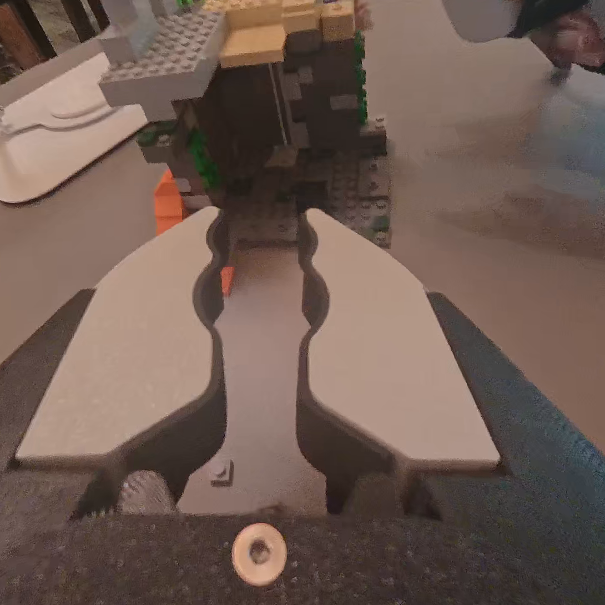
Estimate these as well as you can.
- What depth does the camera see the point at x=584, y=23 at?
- About 20.9 cm from the camera.
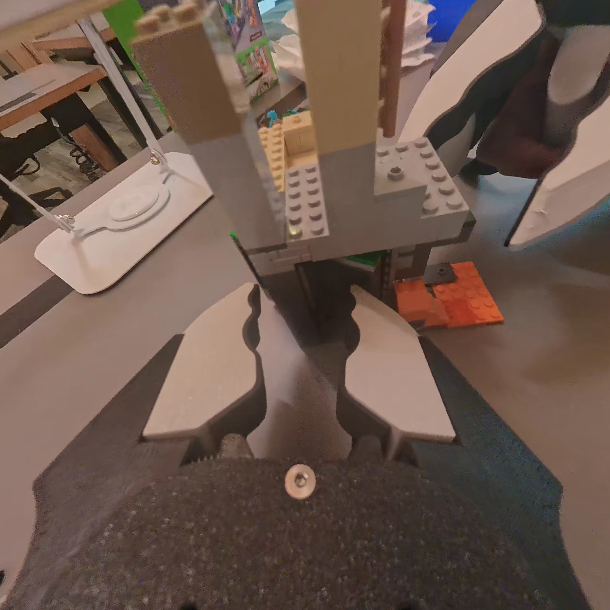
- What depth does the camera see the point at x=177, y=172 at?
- About 34.3 cm from the camera.
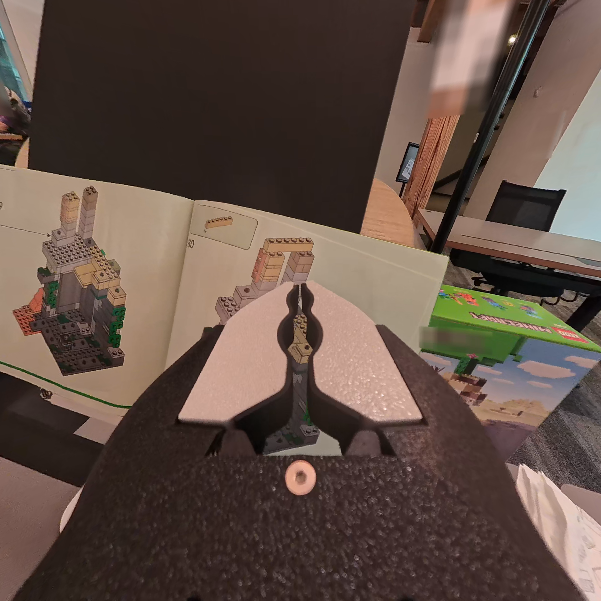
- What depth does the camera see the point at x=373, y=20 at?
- About 16.4 cm from the camera.
